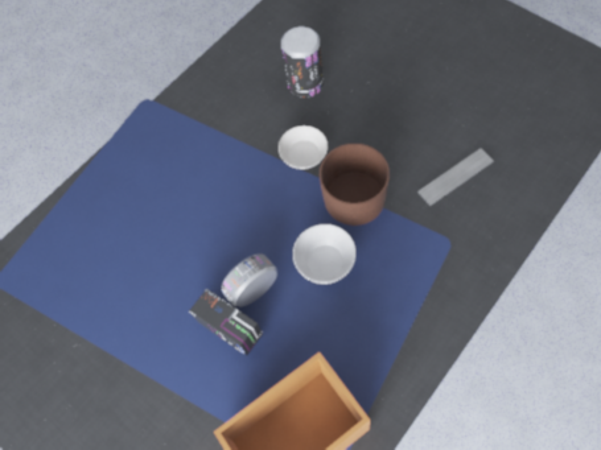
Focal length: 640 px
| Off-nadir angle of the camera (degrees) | 25 |
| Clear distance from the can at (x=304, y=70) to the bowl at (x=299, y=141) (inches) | 3.1 |
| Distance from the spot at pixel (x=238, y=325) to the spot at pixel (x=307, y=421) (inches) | 6.7 |
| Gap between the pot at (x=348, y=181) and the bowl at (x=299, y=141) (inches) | 1.2 |
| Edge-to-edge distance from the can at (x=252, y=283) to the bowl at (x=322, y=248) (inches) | 1.1 |
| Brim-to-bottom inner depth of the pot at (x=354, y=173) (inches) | 3.3 |
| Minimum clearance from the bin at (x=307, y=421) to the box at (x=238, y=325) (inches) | 3.3 |
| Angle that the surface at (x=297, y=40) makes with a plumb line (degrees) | 90 |
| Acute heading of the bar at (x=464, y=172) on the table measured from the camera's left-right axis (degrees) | 35 |
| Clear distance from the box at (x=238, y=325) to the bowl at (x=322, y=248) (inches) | 4.0 |
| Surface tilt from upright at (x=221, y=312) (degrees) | 90 |
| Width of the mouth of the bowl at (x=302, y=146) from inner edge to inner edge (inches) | 3.2 |
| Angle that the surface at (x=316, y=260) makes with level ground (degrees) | 1 |
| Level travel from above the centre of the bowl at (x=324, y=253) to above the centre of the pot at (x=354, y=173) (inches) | 5.0 |
